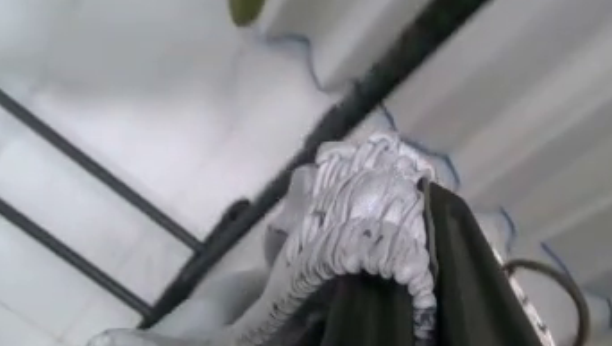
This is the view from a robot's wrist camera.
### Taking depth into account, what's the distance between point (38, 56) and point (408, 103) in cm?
74.8

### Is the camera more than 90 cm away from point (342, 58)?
yep

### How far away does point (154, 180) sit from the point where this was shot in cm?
102.5

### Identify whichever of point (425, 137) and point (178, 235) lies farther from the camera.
point (425, 137)

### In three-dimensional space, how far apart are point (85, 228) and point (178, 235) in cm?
14.7

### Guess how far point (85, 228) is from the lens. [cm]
92.3

